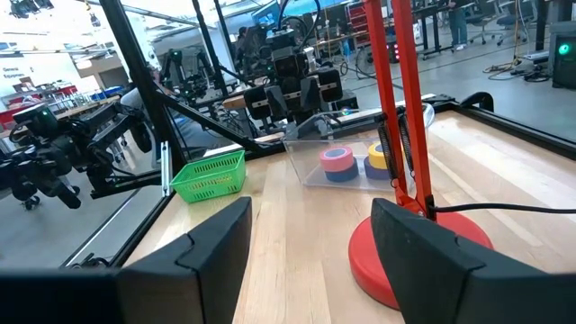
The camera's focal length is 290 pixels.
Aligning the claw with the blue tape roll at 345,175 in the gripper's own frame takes 9 centimetres right and 14 centimetres down.
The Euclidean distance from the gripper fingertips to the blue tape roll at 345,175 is 40 centimetres.
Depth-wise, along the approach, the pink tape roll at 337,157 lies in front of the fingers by 36 centimetres.
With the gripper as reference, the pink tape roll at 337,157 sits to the right.
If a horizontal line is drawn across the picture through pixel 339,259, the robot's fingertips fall above it.
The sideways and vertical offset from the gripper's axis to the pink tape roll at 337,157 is 7 centimetres right and 11 centimetres down.
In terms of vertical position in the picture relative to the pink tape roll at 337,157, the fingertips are further down.
